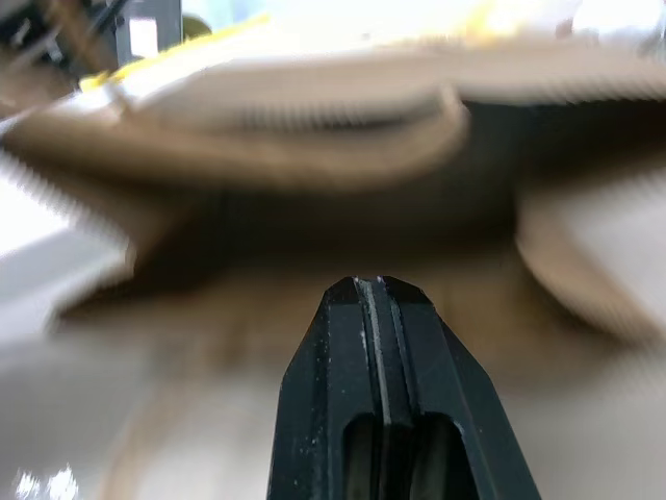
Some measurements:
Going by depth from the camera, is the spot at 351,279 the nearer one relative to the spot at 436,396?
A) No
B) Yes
A

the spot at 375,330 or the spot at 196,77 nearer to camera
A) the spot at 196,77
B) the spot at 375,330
B

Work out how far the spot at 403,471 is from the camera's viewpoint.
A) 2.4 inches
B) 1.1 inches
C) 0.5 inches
A

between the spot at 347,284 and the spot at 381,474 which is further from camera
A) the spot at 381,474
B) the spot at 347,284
B

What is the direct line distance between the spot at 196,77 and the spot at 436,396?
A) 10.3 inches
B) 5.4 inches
B

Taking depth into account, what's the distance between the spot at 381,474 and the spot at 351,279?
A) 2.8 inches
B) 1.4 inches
B

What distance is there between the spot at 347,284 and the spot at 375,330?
0.6 inches

